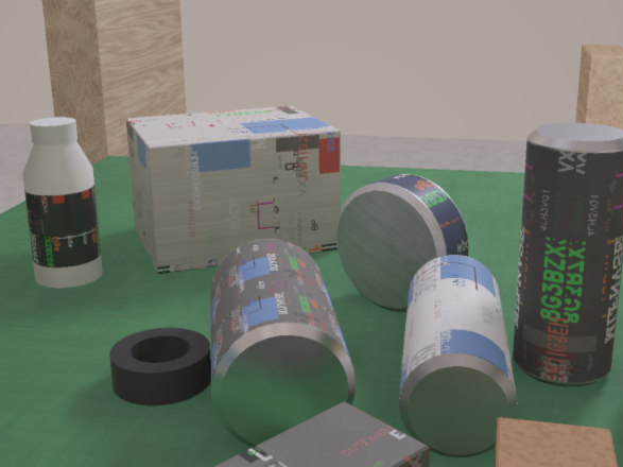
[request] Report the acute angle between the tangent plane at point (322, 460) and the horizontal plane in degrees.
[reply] 0
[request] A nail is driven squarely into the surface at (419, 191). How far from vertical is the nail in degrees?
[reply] 24
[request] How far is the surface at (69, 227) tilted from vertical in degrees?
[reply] 0
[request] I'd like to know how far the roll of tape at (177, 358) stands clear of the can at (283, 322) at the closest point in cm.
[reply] 0.4
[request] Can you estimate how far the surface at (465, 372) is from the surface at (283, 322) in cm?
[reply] 8.3
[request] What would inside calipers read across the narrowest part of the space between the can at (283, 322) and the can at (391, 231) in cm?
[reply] 5.5
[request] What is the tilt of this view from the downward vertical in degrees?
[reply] 71
